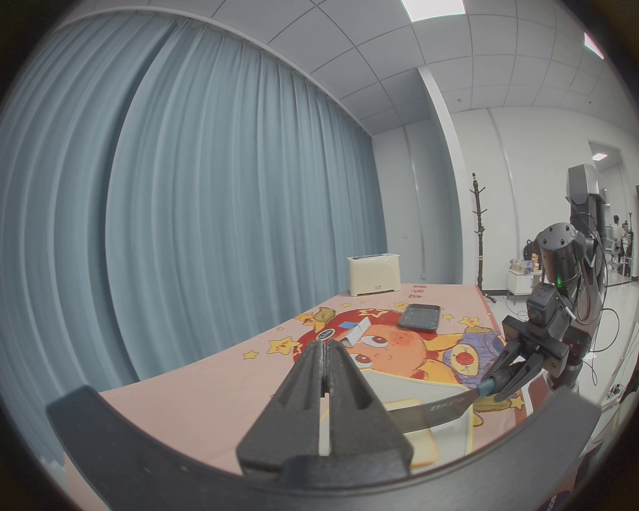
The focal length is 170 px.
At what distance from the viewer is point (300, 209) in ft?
4.316

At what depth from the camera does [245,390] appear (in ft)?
0.797

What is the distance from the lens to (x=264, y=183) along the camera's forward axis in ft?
3.403

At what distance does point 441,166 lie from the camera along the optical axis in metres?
2.166

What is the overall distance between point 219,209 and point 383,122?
115.33 inches

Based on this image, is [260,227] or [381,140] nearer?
[260,227]

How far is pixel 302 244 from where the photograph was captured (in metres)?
1.319

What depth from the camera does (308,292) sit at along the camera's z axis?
134.2 cm

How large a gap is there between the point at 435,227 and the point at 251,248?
2627 millimetres

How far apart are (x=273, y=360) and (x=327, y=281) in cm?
122.2

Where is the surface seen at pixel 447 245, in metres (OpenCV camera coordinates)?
(1.958, -0.138, 2.280)

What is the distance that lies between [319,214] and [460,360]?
4.556ft

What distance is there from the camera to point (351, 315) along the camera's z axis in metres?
0.542

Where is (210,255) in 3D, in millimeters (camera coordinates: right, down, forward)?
(-546, 3, 791)

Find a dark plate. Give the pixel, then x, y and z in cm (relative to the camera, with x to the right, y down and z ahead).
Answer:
(419, 316), at (28.7, 17.7, 44.0)

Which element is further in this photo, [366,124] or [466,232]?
[366,124]

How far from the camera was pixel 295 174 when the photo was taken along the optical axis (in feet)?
4.195

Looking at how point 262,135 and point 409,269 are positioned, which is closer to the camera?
point 262,135

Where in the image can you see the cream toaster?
(373,274)
